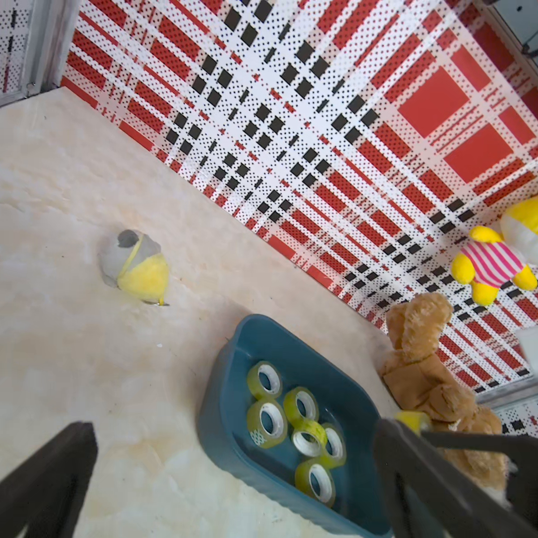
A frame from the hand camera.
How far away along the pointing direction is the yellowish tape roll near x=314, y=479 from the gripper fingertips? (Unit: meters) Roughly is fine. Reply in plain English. The remaining forward travel before the fingers are even with the yellowish tape roll near x=314, y=479 is 0.15 meters.
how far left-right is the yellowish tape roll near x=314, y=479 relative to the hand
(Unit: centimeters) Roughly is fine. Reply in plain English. I need to move sideways to line up with the yellowish tape roll near x=314, y=479, and the move is 10 centimeters right.
